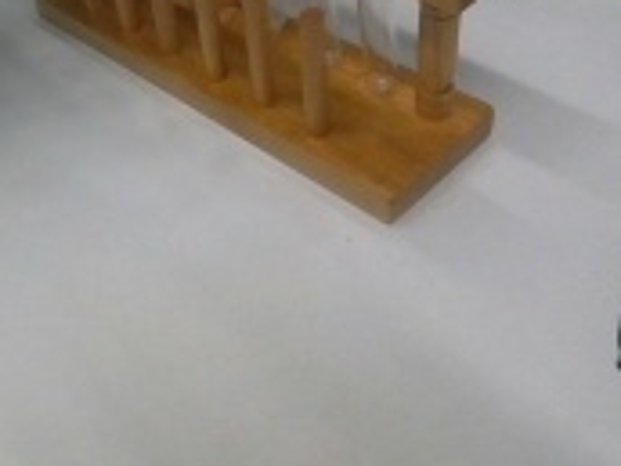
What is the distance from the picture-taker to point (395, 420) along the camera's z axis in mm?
256

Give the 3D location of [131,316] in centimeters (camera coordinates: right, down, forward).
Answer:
(-6.5, 3.0, 28.2)

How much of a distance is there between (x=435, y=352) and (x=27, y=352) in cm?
13.9

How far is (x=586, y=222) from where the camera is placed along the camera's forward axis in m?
0.31

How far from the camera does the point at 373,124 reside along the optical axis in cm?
32.4

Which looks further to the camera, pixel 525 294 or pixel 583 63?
pixel 583 63

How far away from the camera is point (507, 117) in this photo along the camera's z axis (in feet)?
1.14

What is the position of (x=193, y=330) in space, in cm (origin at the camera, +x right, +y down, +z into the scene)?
(-4.2, 3.4, 27.8)

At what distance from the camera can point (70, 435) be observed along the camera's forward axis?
0.824 feet

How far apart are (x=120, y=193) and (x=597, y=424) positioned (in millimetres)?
188

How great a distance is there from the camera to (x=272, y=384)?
264mm

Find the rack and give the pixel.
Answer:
(297, 63)

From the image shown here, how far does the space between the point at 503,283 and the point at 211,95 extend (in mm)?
142

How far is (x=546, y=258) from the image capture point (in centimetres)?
29.8

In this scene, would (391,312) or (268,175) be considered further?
(268,175)

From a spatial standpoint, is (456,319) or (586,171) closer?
(456,319)

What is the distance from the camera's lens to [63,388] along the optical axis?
0.860 ft

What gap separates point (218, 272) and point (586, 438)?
0.13 meters
